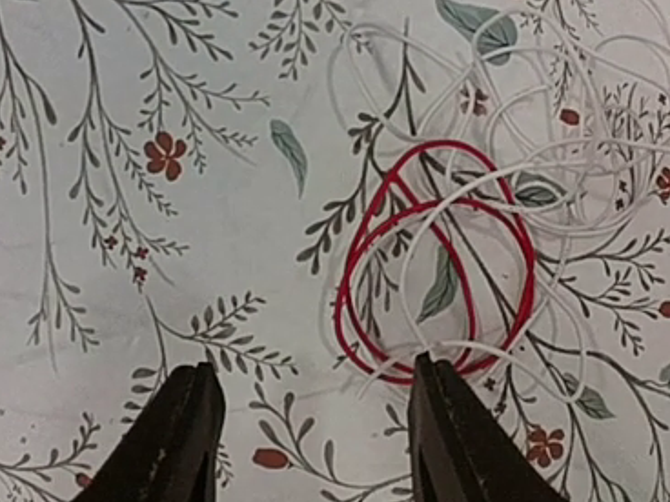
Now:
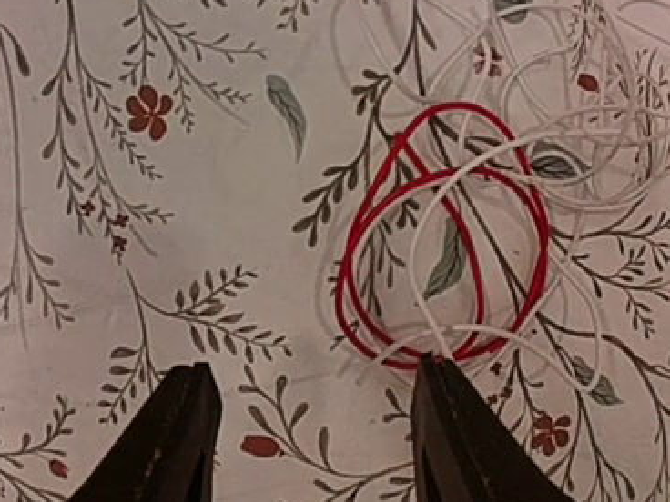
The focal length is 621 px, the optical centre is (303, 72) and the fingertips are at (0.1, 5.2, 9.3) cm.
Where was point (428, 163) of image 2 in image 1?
[419, 196]
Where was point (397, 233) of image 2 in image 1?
[393, 261]
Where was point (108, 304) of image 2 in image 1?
[130, 329]
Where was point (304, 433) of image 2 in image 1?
[311, 446]
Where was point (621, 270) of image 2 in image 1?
[608, 290]
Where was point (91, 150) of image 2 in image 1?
[114, 189]
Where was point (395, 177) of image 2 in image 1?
[390, 209]
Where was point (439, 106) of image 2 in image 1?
[428, 143]
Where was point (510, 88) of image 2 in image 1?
[495, 125]
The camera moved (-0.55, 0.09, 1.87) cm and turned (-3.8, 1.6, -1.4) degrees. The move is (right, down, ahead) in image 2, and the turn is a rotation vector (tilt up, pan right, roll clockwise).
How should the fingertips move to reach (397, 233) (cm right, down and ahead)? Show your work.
Same point in image 1: (393, 261)
Lens distortion: small
Without the rotation = (393, 261) rotated by (3.8, -1.6, 1.4) degrees = (370, 218)
Shift in x = 370 - 397 = -27 px
Pixels from centre = 370 - 303 = 67 px
Depth = (focal length · move right - pixels from centre · move ahead) / shift = (621 · (-0.55) - 67 · 1.87) / (-27) = (-341.55 - 125.29) / (-27) = -466.84 / (-27) = 17.3 cm
Right of the camera = (x - centre x) · depth / focal length = (397 - 303) · 17.3 / 621 = 2.6 cm
Down from the camera = (y - centre y) · depth / focal length = (233 - 72) · 17.3 / 621 = 4.5 cm
From the fingertips = (right, down, depth) - fingertips = (2.6, 4.5, 17.3) - (0.1, 5.2, 9.3) = (2.5, -0.7, 8.0) cm
Would the fingertips close on that exact spot? no
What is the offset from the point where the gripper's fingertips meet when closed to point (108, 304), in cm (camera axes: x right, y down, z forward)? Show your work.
Same point in image 1: (130, 329)
Lens distortion: too large to triangulate
Depth ≈ 15.8 cm
Right of the camera ≈ -5.4 cm
Down from the camera ≈ 6.4 cm
From the fingertips = (right, down, depth) - fingertips = (-5.4, 6.4, 15.8) - (0.1, 5.2, 9.3) = (-5.5, 1.2, 6.5) cm
Would the fingertips close on that exact spot? no
